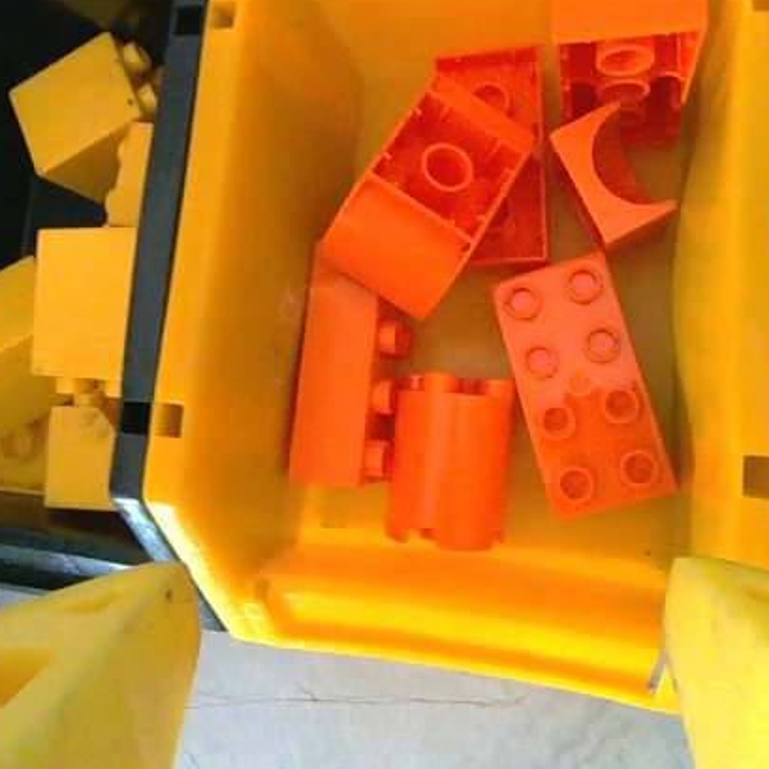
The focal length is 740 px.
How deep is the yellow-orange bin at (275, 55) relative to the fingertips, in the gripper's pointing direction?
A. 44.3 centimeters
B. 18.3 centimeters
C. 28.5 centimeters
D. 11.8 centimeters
D.

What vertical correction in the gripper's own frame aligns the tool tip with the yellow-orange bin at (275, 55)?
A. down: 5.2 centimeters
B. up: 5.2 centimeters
B.

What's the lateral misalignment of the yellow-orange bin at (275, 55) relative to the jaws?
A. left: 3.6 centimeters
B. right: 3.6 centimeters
A.

